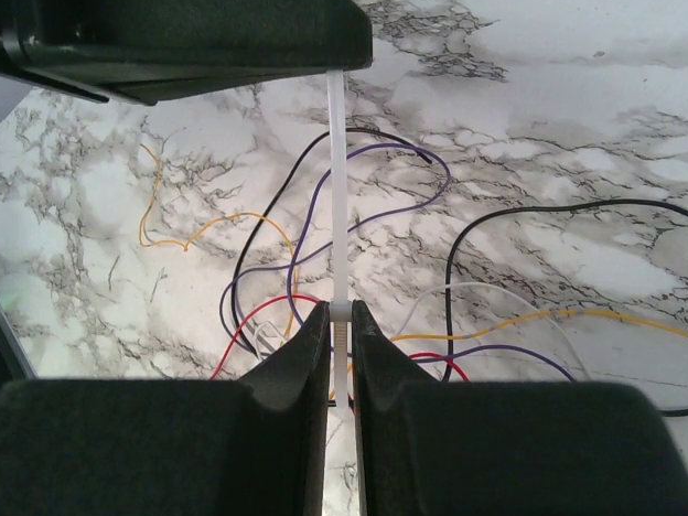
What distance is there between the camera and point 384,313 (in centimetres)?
25.7

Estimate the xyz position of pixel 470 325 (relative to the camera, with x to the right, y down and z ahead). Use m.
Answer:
(0.069, 0.037, 0.235)

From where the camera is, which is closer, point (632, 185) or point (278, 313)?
point (632, 185)

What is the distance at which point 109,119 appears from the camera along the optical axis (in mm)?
456

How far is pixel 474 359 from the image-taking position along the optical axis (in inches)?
8.95

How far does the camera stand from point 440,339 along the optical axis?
23.8 centimetres

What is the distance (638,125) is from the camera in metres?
0.242

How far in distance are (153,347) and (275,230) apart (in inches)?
4.82

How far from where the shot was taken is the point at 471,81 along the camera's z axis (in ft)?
0.976

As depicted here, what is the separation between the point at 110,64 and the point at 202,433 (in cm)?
10.9

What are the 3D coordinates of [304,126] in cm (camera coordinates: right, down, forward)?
(-3.1, -10.3, 34.1)

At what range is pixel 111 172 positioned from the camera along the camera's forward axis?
0.417 metres

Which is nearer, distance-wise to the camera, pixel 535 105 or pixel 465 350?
pixel 465 350

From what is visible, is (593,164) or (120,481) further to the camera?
(593,164)

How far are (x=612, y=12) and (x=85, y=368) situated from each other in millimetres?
449

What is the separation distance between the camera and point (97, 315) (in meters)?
0.349

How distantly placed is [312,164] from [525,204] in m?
0.153
